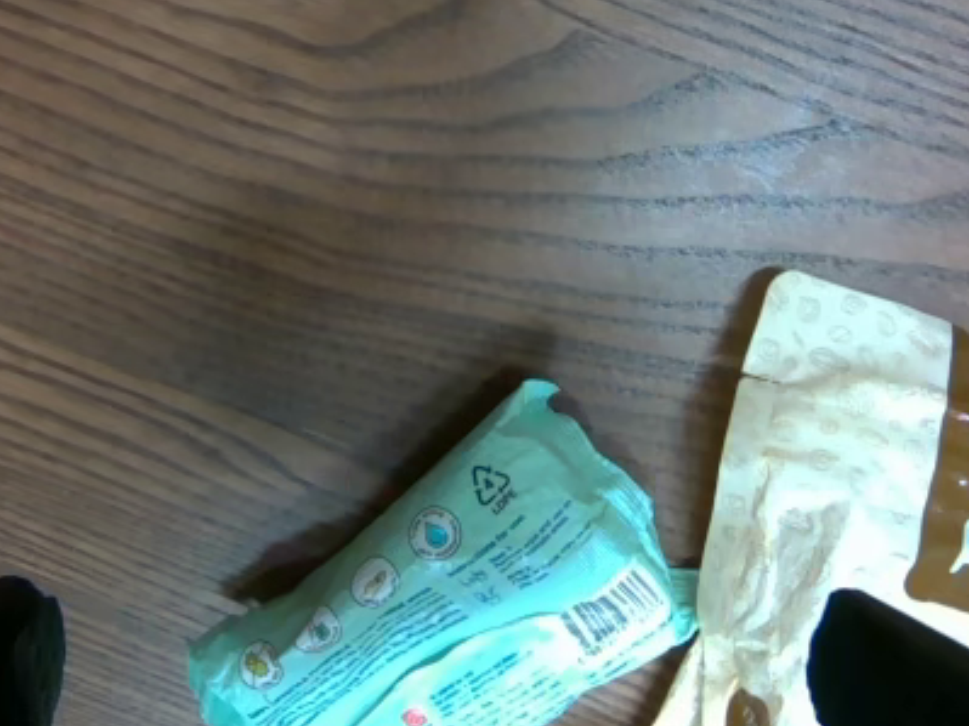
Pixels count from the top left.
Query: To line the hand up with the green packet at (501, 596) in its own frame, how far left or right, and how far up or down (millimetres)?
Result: 19 millimetres to the right; 69 millimetres down
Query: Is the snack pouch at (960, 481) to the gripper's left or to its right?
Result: Right
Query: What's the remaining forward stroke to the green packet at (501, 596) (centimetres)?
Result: 7.7 centimetres
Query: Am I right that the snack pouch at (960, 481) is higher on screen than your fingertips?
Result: Yes
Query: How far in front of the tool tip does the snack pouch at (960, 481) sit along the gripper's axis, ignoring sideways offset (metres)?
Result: 0.071 metres
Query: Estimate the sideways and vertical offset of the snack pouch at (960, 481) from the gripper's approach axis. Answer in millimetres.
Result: 119 millimetres to the right; 31 millimetres down
